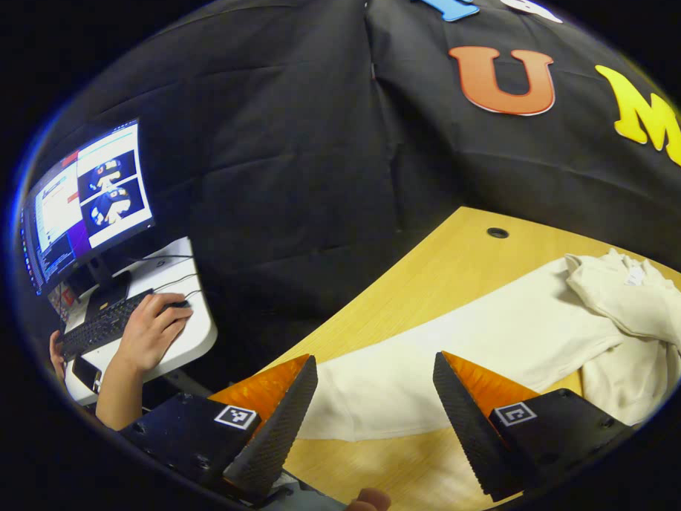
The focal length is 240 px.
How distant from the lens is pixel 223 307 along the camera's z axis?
83.2 cm

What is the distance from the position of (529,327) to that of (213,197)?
2.774 feet

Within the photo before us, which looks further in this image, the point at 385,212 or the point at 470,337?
the point at 385,212

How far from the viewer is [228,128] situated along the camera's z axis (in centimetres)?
58.0

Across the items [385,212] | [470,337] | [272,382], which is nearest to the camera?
[272,382]

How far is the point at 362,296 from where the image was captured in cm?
34.3

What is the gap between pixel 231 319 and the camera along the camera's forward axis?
86.4cm

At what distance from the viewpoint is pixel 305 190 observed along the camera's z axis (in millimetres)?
720

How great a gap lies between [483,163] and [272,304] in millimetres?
894

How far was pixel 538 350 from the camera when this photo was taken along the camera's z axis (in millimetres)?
176

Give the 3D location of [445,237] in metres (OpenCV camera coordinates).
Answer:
(0.222, -0.046, 0.467)

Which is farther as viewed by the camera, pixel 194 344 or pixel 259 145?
pixel 259 145

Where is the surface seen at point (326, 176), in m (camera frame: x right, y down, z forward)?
(-0.051, -0.281, 0.711)

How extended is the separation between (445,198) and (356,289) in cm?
50.6

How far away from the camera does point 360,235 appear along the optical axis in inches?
32.45

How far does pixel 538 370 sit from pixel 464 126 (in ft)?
2.205

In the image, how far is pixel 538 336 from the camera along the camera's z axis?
0.637 feet

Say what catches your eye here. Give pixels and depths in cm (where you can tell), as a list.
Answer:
- cream-white garment [499,346]: 20.3 cm
- wooden table [440,272]: 36.1 cm
- monitor [87,200]
